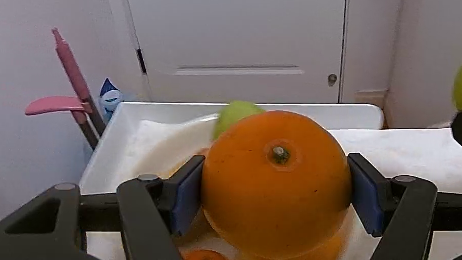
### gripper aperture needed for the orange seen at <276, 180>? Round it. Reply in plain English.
The estimated width of the orange seen at <276, 180> is 0.05 meters.

